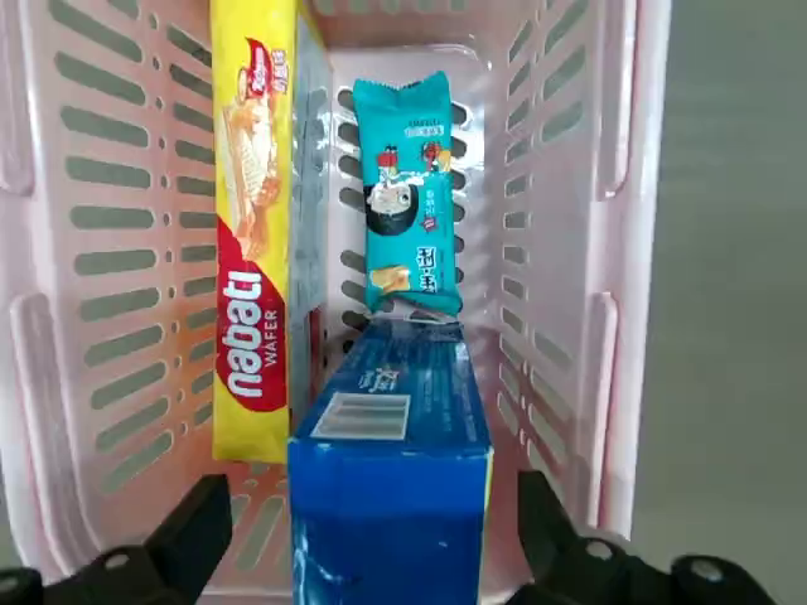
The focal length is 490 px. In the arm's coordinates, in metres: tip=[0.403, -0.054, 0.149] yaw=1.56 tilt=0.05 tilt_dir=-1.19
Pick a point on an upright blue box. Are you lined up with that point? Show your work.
Upright blue box: pixel (391, 466)
Spot straight below the gripper: (378, 475)
Error right in the picture ≈ 0.007 m
Error up in the picture ≈ 0.017 m
Picture right, in the arm's axes = (cos(yaw), sin(yaw)) = (cos(1.56), sin(1.56)) = (0.011, 1.000)
Picture up, in the arm's axes = (-sin(yaw), cos(yaw)) = (-1.000, 0.011)
Move = error right × picture right + error up × picture up = 0.007 × (0.011, 1.000) + 0.017 × (-1.000, 0.011) = (-0.017, 0.007) m
Target = tip + move = (0.403, -0.054) + (-0.017, 0.007) = (0.386, -0.047) m
Distance to move = √((-0.017)² + 0.007²) = 0.018 m
Lined up (within 0.02 m)? 0.018 < 0.02, so yes
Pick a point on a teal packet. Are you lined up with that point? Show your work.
Teal packet: pixel (406, 208)
Spot straight below the gripper: (378, 475)
Error right in the picture ≈ 0.004 m
Error up in the picture ≈ 0.090 m
Picture right, in the arm's axes = (cos(yaw), sin(yaw)) = (cos(1.56), sin(1.56)) = (0.011, 1.000)
Picture up, in the arm's axes = (-sin(yaw), cos(yaw)) = (-1.000, 0.011)
Move = error right × picture right + error up × picture up = 0.004 × (0.011, 1.000) + 0.090 × (-1.000, 0.011) = (-0.090, 0.005) m
Target = tip + move = (0.403, -0.054) + (-0.090, 0.005) = (0.313, -0.049) m
Distance to move = √((-0.090)² + 0.005²) = 0.090 m
Lined up (within 0.02 m)? 0.090 ≥ 0.02, so no
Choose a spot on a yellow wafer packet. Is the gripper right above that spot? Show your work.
Yellow wafer packet: pixel (254, 253)
Spot straight below the gripper: (378, 475)
Error right in the picture ≈ -0.055 m
Error up in the picture ≈ 0.069 m
Picture right, in the arm's axes = (cos(yaw), sin(yaw)) = (cos(1.56), sin(1.56)) = (0.011, 1.000)
Picture up, in the arm's axes = (-sin(yaw), cos(yaw)) = (-1.000, 0.011)
Move = error right × picture right + error up × picture up = -0.055 × (0.011, 1.000) + 0.069 × (-1.000, 0.011) = (-0.070, -0.054) m
Target = tip + move = (0.403, -0.054) + (-0.070, -0.054) = (0.333, -0.108) m
Distance to move = √((-0.070)² + (-0.054)²) = 0.088 m
Lined up (within 0.02 m)? 0.088 ≥ 0.02, so no
